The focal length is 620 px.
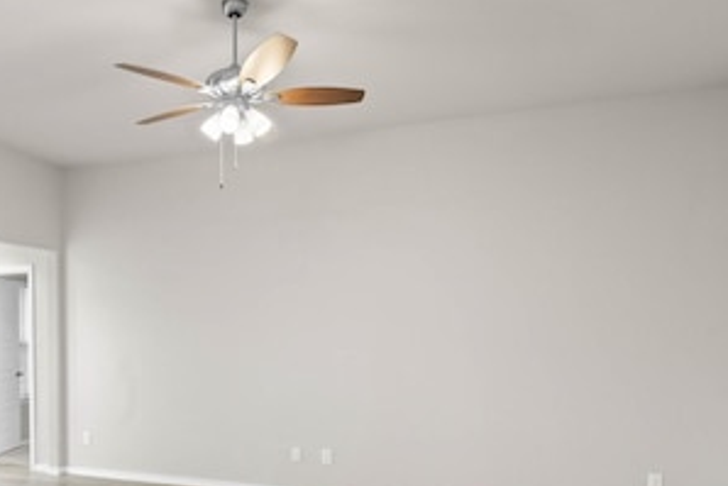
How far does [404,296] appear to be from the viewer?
201 inches

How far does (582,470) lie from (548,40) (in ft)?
9.46

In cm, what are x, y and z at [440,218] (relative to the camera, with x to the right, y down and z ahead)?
(54, -15, 514)

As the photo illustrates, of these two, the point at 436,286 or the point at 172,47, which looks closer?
the point at 172,47

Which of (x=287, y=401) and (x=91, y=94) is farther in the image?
(x=287, y=401)

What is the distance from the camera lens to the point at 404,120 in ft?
17.1

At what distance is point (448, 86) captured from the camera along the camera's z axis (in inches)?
180

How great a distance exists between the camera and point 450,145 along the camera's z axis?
5198 mm

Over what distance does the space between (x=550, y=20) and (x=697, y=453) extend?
9.77 ft

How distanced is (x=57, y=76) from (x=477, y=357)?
358cm

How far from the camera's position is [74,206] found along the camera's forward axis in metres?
5.89

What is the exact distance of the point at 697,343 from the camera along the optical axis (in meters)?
4.66

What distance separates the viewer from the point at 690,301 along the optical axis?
471 centimetres

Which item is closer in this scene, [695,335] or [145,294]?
[695,335]

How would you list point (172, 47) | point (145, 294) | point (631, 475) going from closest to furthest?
point (172, 47), point (631, 475), point (145, 294)

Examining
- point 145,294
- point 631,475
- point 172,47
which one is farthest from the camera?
point 145,294

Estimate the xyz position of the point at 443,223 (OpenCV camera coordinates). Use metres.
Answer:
(0.56, -0.11, 5.13)

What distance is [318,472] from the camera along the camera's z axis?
5048 millimetres

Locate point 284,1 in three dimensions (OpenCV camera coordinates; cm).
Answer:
(-44, -118, 329)

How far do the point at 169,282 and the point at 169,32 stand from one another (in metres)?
2.70

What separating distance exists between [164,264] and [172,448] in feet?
5.66

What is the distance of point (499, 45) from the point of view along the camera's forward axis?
4015mm

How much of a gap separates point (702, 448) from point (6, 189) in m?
5.73
